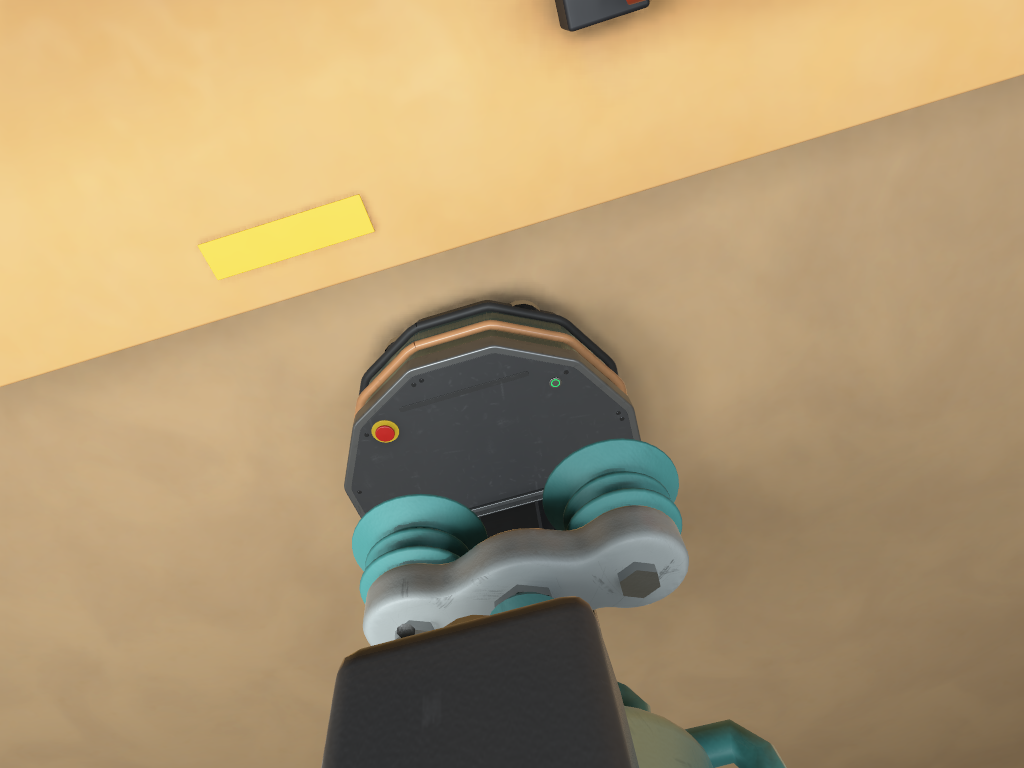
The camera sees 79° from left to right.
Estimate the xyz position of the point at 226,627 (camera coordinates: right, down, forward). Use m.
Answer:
(-0.775, 0.661, 1.693)

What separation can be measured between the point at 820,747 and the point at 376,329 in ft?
7.589

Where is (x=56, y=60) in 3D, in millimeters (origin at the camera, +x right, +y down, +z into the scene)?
(-226, -160, 309)

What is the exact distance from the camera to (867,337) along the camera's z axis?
1.376 m

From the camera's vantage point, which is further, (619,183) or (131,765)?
(131,765)

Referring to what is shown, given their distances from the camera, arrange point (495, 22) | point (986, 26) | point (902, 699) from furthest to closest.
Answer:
point (902, 699)
point (986, 26)
point (495, 22)

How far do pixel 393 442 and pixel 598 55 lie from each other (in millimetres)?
857

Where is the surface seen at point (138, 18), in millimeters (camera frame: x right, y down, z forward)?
(-181, -177, 303)

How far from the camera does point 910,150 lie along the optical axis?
1162 millimetres

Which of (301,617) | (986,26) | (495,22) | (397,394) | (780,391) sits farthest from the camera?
(301,617)

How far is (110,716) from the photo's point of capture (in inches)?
73.07

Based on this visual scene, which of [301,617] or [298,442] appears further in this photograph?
[301,617]

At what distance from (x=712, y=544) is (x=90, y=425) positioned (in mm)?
1521

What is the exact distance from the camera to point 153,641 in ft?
5.569

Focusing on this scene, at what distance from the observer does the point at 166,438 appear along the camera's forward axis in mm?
1355

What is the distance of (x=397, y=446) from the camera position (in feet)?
3.625

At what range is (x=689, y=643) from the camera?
1.917 m

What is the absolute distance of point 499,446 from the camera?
1.125 metres

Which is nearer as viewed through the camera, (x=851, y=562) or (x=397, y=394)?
(x=397, y=394)

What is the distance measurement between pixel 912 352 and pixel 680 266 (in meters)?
0.612

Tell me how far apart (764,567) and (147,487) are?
160.2 centimetres

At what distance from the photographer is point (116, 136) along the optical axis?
329 millimetres

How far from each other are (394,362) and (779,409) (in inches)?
35.91
